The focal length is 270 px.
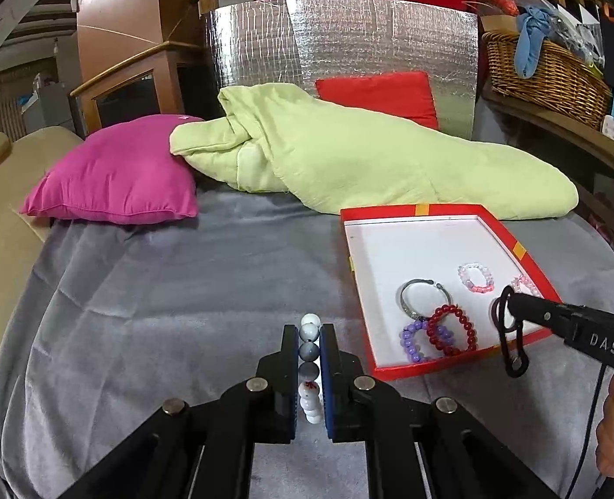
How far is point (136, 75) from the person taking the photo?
597 mm

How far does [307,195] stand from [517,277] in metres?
0.349

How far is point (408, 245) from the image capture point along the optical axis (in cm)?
37.1

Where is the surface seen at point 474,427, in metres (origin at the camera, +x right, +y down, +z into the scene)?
(0.043, 0.045, 0.047)

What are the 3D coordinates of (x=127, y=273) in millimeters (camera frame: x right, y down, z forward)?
(-311, 37, 388)

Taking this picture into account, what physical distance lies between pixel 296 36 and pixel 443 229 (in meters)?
0.830

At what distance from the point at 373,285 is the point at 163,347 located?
26.5cm

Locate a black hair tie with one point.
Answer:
(510, 335)

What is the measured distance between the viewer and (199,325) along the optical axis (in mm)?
289

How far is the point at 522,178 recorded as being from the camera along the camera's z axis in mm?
394

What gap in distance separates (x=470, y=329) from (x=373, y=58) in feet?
3.069

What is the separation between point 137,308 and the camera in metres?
0.320

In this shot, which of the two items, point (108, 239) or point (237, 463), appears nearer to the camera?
point (237, 463)

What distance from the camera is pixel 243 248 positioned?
412mm

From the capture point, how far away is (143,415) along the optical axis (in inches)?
7.74

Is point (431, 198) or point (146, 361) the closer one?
point (146, 361)

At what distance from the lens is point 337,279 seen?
1.104 feet

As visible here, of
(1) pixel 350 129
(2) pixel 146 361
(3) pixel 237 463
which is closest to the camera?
(3) pixel 237 463
